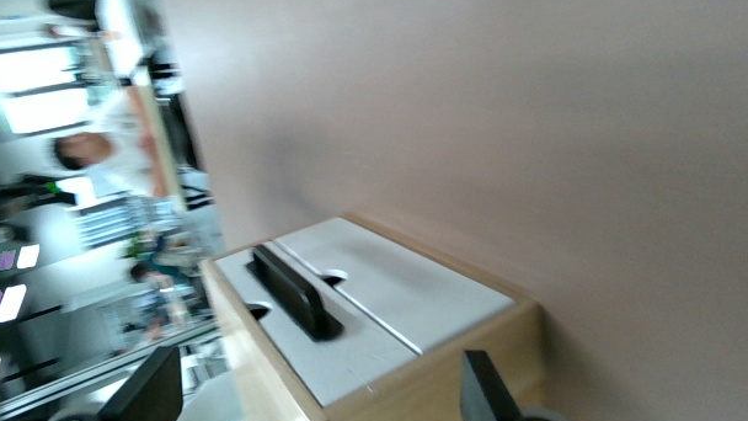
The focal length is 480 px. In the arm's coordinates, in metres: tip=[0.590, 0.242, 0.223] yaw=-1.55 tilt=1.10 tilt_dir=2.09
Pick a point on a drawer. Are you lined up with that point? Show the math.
Drawer: pixel (318, 362)
Spot straight below the gripper: (686, 181)
Offset right in the image ≈ -0.116 m
Offset up in the image ≈ -0.161 m
Image right, in the arm's axes = (cos(yaw), sin(yaw)) = (cos(-1.55), sin(-1.55)) = (0.021, -1.000)
Image up, in the arm's axes = (-sin(yaw), cos(yaw)) = (1.000, 0.021)
Move = offset right × image right + offset up × image up = -0.116 × (0.021, -1.000) + (-0.161) × (1.000, 0.021) = (-0.163, 0.113) m
Target = tip + move = (0.590, 0.242) + (-0.163, 0.113) = (0.427, 0.355) m
Distance to move = √((-0.163)² + 0.113²) = 0.198 m
Lined up (within 0.02 m)? 0.198 ≥ 0.02, so no
